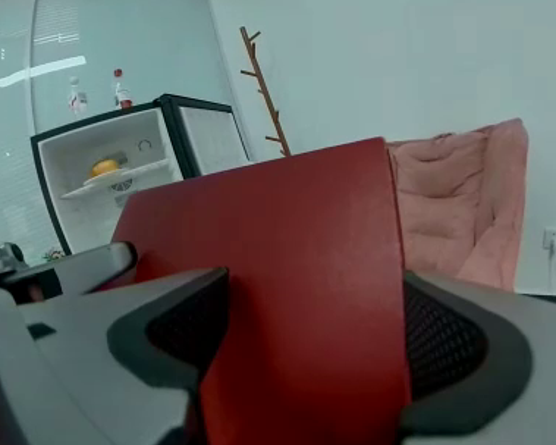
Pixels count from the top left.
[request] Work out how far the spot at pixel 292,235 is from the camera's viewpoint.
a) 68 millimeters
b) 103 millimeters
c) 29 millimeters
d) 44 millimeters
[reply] b
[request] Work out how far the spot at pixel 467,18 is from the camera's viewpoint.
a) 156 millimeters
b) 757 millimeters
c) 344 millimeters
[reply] c
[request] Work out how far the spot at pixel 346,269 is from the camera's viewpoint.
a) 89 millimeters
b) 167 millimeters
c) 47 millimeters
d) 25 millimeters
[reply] a
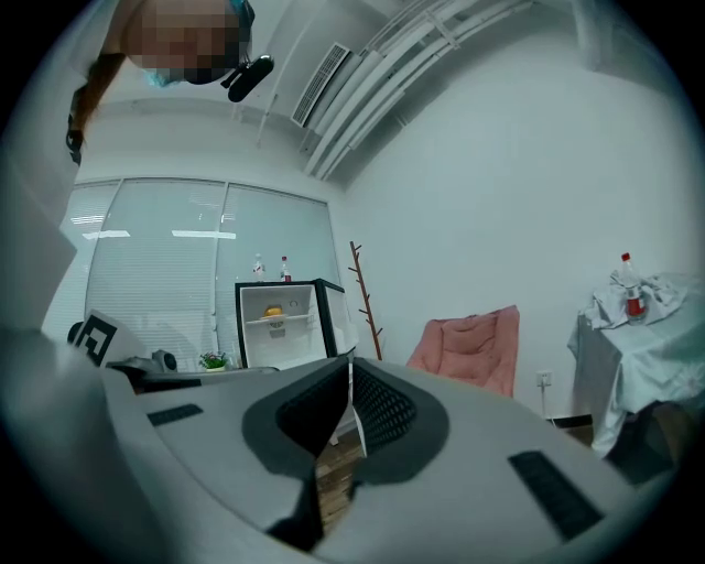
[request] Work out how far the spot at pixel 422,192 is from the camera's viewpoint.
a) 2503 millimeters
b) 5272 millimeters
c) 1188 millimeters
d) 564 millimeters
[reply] c
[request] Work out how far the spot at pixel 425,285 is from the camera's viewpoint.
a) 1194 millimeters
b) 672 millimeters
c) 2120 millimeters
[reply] a
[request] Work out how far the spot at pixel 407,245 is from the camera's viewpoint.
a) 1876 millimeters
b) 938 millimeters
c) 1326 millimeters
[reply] c
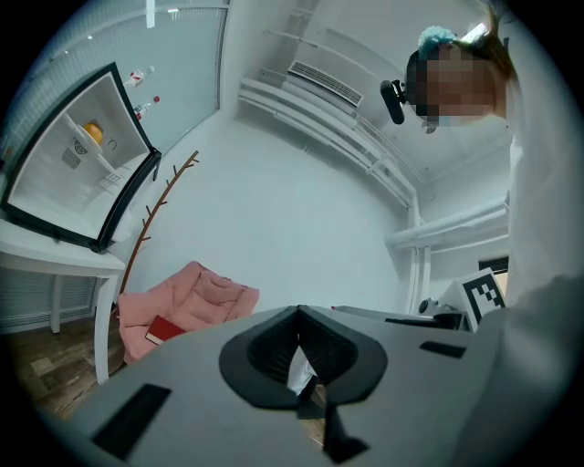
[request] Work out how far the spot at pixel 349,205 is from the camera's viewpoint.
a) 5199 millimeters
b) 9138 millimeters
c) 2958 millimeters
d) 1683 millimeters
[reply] d
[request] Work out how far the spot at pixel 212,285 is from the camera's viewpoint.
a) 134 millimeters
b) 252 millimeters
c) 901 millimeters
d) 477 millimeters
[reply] c
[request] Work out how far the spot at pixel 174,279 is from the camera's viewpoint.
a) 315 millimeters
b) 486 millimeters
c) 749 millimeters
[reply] c
